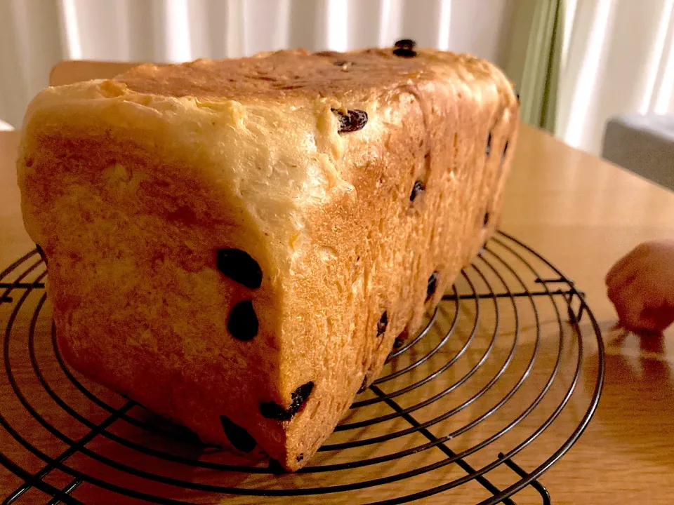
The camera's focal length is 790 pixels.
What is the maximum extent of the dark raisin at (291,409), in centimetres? 2.2 centimetres
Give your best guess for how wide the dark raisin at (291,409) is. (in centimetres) 0.8 centimetres
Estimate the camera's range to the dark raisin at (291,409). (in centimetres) 29.6 centimetres
